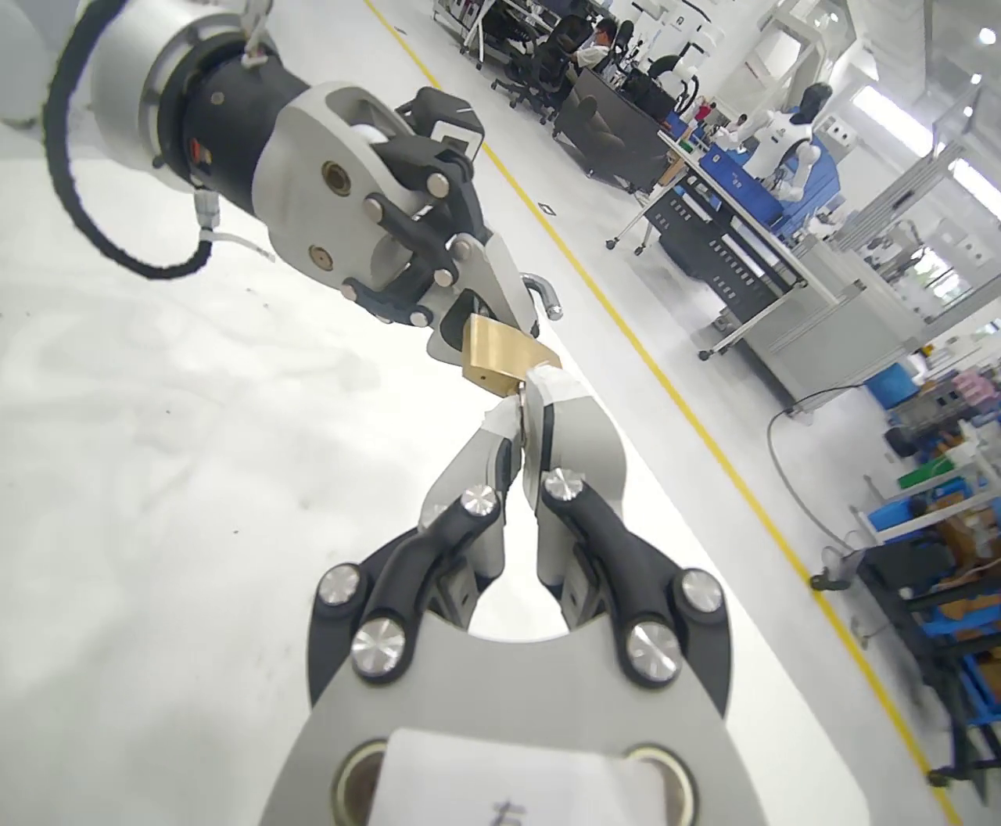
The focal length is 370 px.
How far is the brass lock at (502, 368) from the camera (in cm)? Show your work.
True size ≈ 2.9 cm
Endpoints: (491, 391), (521, 331)
Apparent size = √((521 − 491)² + (391 − 331)²) = 67 px
Distance = focal length × true size ÷ apparent size = 370 × 2.9 ÷ 67 = 16.0 cm
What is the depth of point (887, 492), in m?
2.882
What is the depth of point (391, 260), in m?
0.159
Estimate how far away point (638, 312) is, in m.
2.466
